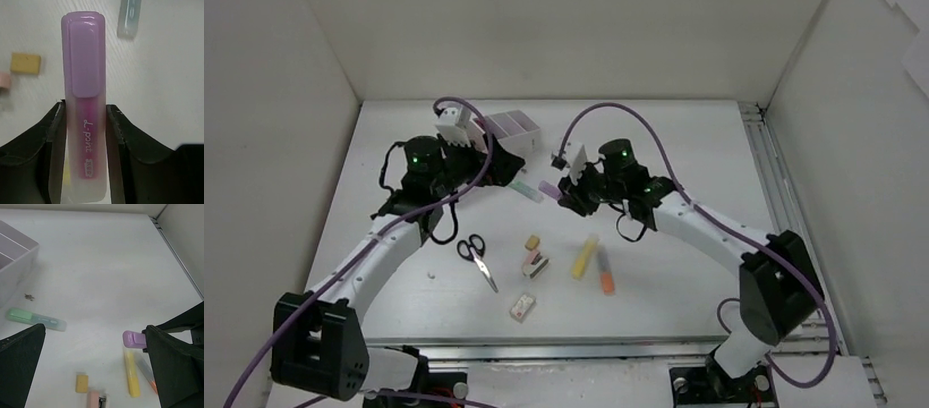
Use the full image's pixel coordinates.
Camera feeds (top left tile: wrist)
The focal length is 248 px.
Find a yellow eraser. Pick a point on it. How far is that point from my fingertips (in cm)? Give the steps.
Where the fingertips would meet: at (85, 109), depth ≈ 14.9 cm
Yellow eraser: at (25, 63), depth ≈ 28.1 cm
Ahead = object depth - fingertip depth = 28.1 - 14.9 = 13.2 cm
Right of the fingertips ≈ -6.8 cm
Down from the fingertips ≈ -3.3 cm
Total distance = √(ahead² + right² + down²) = √(13.2² + (-6.8)² + (-3.3)²) = 15.2 cm
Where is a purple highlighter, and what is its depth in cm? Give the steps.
Location: (84, 107)
Opposite edges: (66, 107), (105, 106)
Apparent size = √((105 - 66)² + (107 - 106)²) = 39 px
Real size ≈ 2.1 cm
Depth = focal length × real size / apparent size = 248 × 2.1 / 39 = 13.4 cm
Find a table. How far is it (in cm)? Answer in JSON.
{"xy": [201, 69], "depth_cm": 30.9}
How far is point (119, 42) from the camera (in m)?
0.306
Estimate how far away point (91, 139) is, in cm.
13.7
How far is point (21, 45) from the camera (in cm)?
29.6
